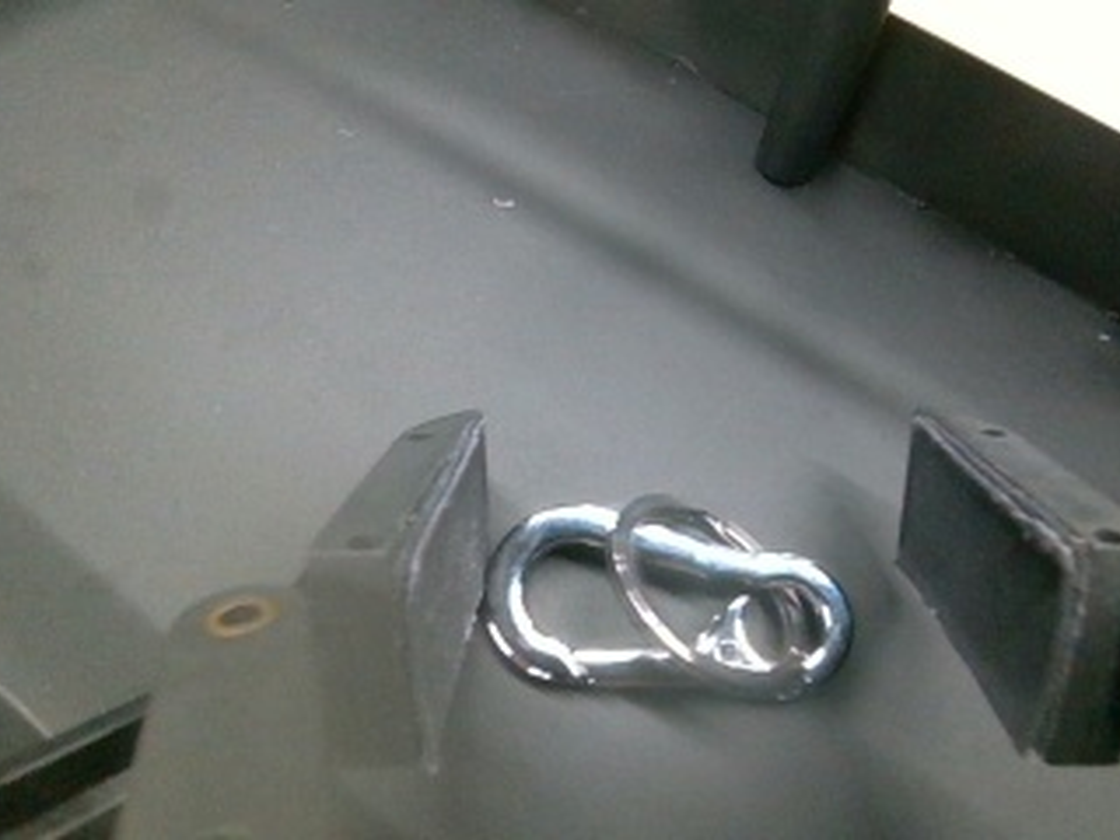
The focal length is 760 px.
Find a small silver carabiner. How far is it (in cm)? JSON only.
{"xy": [663, 533], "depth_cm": 11.0}
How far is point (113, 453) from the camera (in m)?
0.111
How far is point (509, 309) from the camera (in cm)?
12.7
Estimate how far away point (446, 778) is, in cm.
9.8
